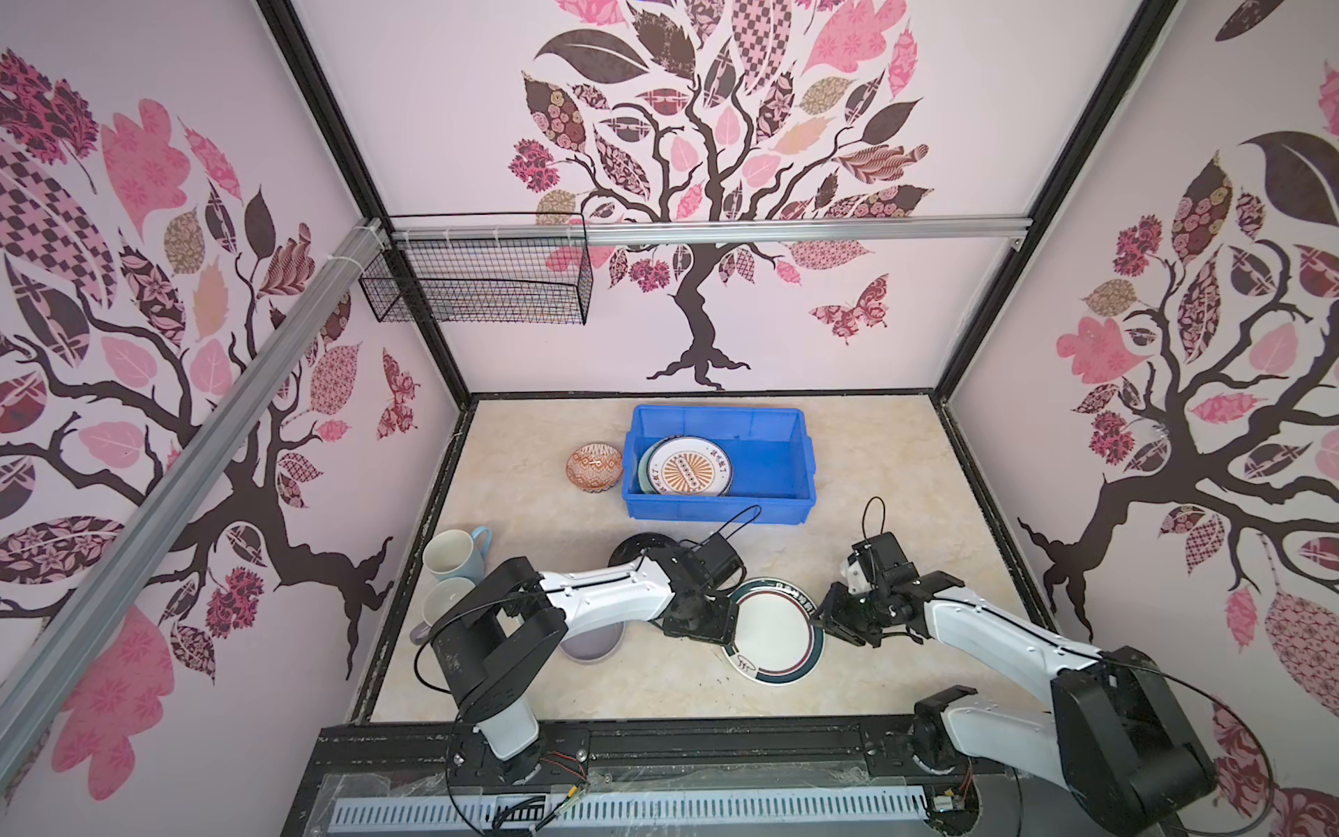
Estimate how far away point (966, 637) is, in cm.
57.2
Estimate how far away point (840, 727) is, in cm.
78.9
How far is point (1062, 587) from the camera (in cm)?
90.9
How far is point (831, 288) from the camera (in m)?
1.068
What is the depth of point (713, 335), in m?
1.165
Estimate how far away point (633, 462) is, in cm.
106.4
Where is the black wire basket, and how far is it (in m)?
(416, 280), 0.994 m
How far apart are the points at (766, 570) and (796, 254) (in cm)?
62.2
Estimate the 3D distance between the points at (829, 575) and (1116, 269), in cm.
67.1
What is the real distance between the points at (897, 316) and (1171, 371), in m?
0.521
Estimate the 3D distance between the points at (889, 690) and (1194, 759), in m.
0.429
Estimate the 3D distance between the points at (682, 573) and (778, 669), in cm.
31.2
